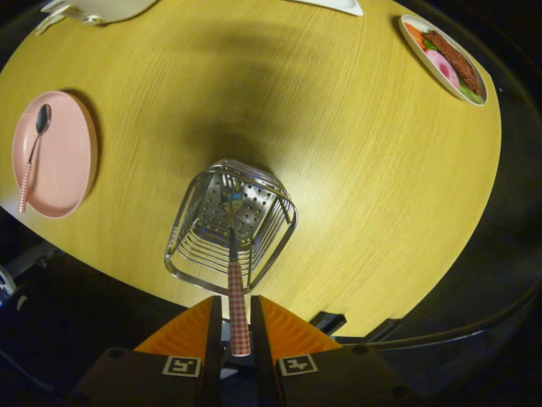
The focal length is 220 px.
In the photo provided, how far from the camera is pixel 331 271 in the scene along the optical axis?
286mm

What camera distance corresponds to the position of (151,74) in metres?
0.193

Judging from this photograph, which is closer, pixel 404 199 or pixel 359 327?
pixel 404 199

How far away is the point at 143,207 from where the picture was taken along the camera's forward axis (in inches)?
9.72

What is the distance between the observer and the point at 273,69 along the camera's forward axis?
0.661 ft

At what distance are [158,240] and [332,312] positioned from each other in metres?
0.298

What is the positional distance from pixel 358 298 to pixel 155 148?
378 mm

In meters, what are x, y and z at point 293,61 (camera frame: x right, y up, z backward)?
(0.033, 0.181, -0.199)

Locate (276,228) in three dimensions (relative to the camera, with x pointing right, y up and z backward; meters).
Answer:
(0.007, -0.032, -0.254)

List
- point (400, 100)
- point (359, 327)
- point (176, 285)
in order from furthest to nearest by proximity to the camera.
point (359, 327) → point (176, 285) → point (400, 100)

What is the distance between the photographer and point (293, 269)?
28.3 cm

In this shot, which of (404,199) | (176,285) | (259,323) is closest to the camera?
(259,323)

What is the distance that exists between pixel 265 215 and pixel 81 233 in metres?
0.296

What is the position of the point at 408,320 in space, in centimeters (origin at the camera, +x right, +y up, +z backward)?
(30.3, -26.8, -33.6)

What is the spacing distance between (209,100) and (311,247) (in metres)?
0.230

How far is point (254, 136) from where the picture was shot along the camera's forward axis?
226 millimetres

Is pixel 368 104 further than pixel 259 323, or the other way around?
pixel 368 104

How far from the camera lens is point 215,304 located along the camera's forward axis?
0.395 feet

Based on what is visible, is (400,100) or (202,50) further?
(400,100)

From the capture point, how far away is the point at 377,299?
31.3cm

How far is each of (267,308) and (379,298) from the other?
11.48 inches

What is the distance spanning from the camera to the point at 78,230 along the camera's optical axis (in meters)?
0.255

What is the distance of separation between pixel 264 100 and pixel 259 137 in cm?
4.7
